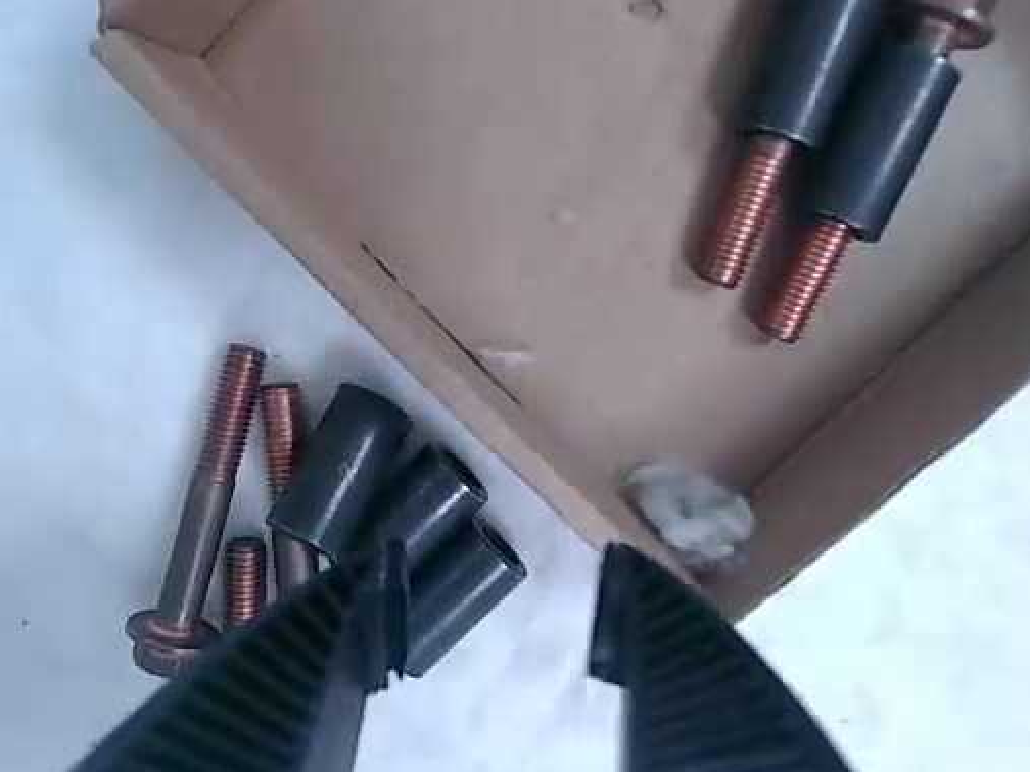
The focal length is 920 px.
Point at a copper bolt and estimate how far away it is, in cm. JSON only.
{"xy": [753, 195], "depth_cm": 18.6}
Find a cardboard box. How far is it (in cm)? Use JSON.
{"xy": [477, 139], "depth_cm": 19.2}
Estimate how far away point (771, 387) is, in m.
0.20
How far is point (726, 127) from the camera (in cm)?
19.1
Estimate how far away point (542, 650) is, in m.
0.21
